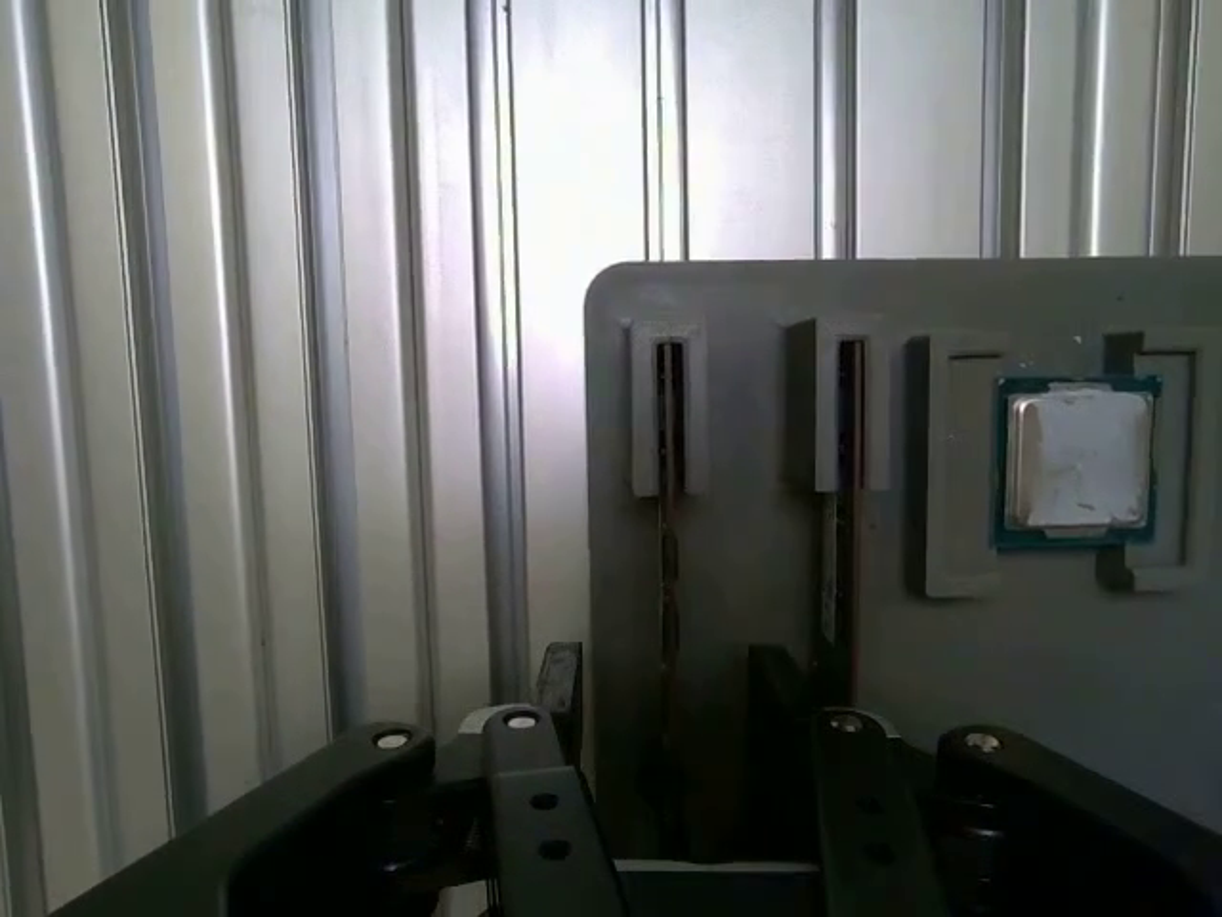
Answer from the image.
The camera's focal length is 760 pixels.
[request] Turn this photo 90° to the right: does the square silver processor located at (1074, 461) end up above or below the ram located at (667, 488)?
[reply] below
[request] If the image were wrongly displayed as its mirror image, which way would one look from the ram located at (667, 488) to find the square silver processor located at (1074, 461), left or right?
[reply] left
